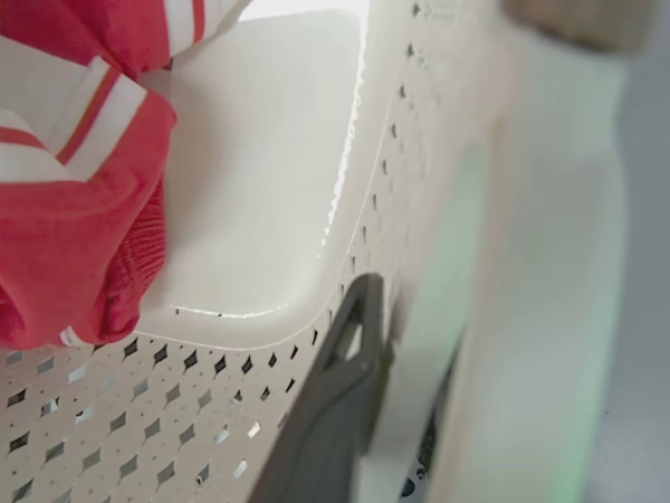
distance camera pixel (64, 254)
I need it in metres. 0.254 m
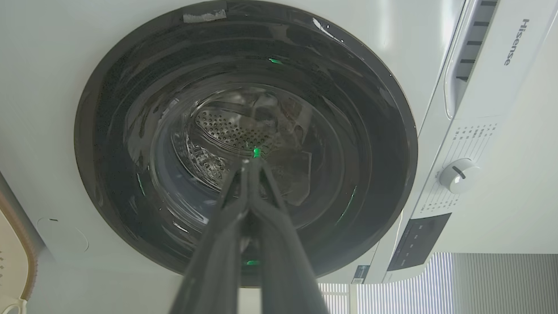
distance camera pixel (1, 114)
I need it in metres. 0.410 m
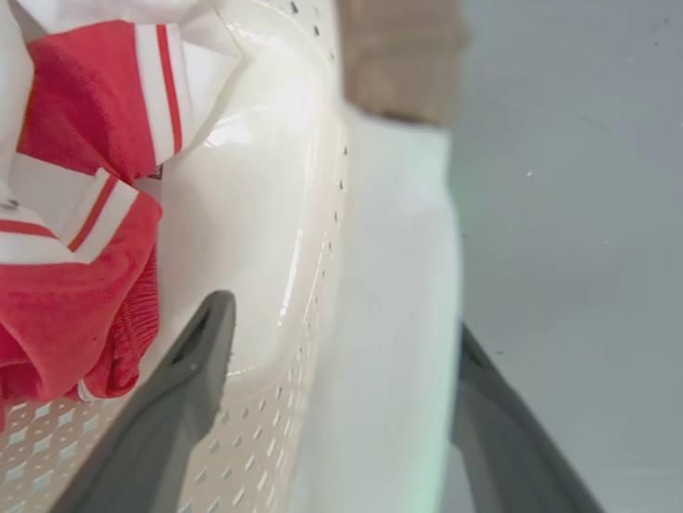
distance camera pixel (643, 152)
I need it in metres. 0.196 m
